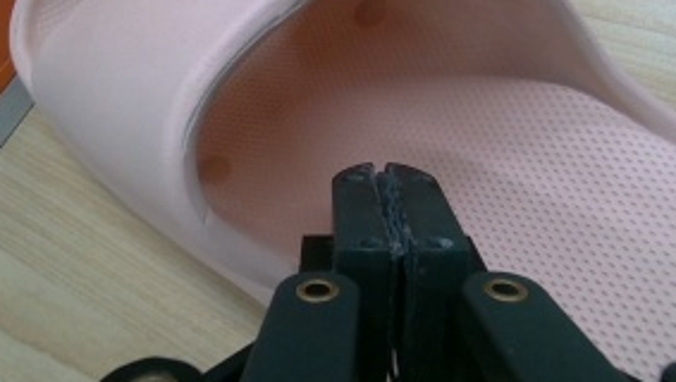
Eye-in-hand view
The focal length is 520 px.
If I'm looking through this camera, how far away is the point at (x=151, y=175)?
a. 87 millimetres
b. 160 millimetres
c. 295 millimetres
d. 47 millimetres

a.

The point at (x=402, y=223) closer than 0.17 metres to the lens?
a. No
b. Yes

b.

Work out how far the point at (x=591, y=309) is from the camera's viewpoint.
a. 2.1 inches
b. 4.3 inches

b.

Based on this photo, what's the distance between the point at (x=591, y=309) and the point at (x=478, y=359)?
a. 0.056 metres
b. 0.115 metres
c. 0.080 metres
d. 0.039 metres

a.

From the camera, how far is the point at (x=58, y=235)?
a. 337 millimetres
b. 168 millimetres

b.

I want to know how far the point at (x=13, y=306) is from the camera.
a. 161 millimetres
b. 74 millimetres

a.

